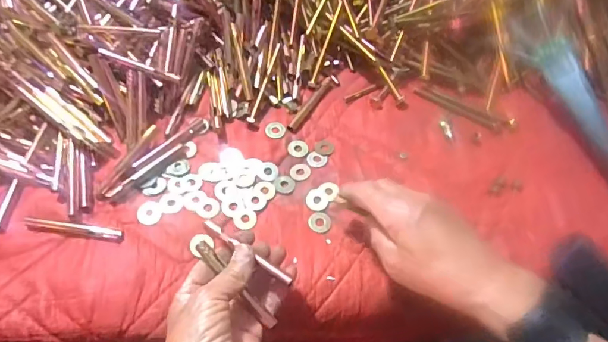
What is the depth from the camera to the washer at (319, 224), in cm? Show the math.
Edges: (307, 222), (331, 222)
True size parallel to the image plane ≈ 2.3 cm
Apparent size = 331 − 307 = 24 px
Focal length ≈ 460 px
Depth = focal length × true size / apparent size = 460 × 2.3 / 24 = 44.1 cm
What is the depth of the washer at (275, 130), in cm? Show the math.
Edges: (264, 130), (286, 130)
True size parallel to the image plane ≈ 2.4 cm
Apparent size = 286 − 264 = 22 px
Depth = focal length × true size / apparent size = 460 × 2.4 / 22 = 50.2 cm
